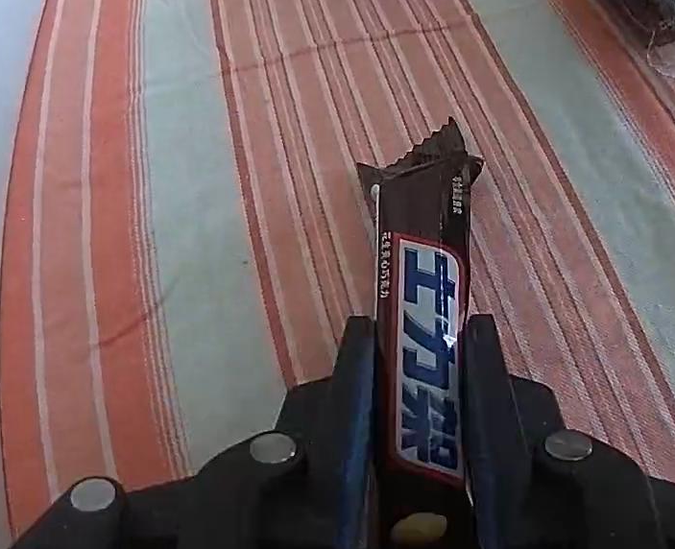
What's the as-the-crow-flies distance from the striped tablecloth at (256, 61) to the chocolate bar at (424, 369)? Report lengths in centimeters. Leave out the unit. 11.5
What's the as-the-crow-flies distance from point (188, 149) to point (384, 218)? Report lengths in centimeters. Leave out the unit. 6.6
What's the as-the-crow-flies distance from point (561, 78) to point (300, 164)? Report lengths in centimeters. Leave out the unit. 8.3
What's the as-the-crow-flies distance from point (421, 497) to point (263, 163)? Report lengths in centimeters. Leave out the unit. 9.9
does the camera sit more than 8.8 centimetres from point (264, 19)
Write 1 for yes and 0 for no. 1
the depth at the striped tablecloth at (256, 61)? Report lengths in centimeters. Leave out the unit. 17.3
